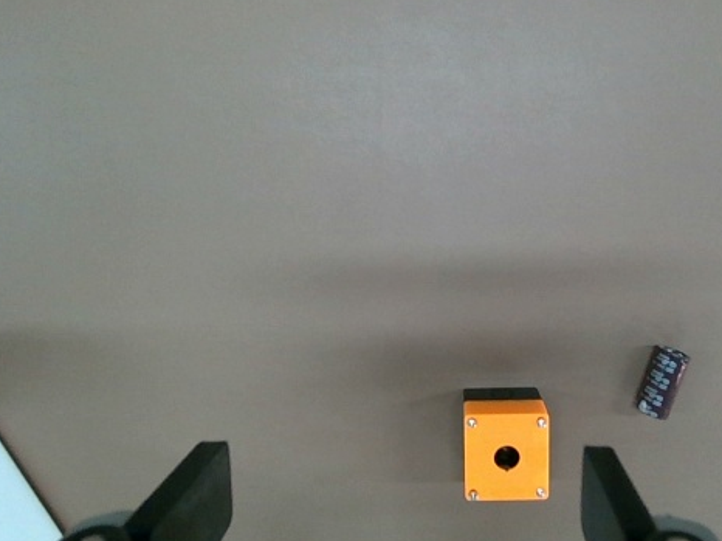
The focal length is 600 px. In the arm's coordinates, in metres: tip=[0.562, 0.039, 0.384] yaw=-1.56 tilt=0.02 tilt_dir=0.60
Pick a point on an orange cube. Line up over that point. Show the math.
Orange cube: pixel (507, 448)
Spot straight below the gripper: (441, 266)
Gap right in the picture: about 0.056 m
Gap up in the picture: about -0.159 m
Picture right, in the arm's axes = (cos(yaw), sin(yaw)) = (cos(-1.56), sin(-1.56)) = (0.011, -1.000)
Picture up, in the arm's axes = (-sin(yaw), cos(yaw)) = (1.000, 0.011)
Move = gap right * picture right + gap up * picture up = 0.056 * (0.011, -1.000) + (-0.159) * (1.000, 0.011) = (-0.158, -0.058) m
New position = tip + move = (0.562, 0.039) + (-0.158, -0.058) = (0.404, -0.019) m
Distance to move = sqrt((-0.158)^2 + (-0.058)^2) = 0.168 m
Lined up before moving (within 0.02 m)? 0.168 >= 0.02, so no
